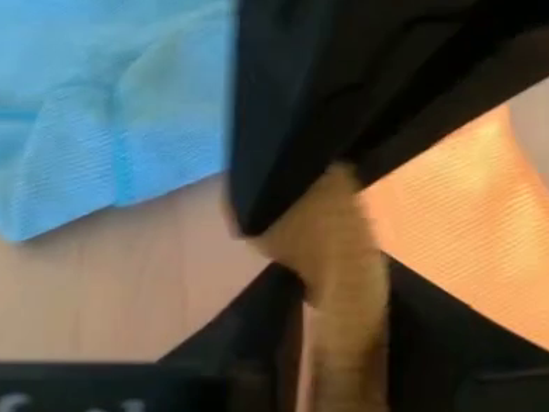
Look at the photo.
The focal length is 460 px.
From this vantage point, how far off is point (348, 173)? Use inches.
roughly 3.0 inches
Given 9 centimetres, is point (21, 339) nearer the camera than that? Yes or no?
no
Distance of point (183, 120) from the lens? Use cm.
roughly 20.2 centimetres
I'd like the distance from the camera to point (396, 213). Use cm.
roughly 19.7 centimetres
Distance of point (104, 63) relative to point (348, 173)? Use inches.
roughly 7.6 inches
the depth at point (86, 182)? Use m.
roughly 0.194 metres
